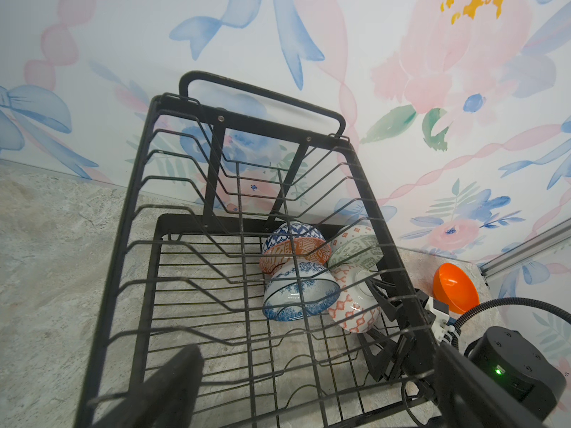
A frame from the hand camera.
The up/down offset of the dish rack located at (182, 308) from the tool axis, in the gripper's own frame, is 17.0 cm down.
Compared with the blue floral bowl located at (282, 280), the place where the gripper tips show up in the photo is lower.
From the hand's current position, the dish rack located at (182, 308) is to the left.
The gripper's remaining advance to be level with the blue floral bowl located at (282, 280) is 20.8 cm.
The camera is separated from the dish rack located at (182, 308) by 34.1 cm.
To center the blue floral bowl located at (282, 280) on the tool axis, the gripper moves 4.8 cm left and 13.6 cm down.
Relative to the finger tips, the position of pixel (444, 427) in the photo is lower.
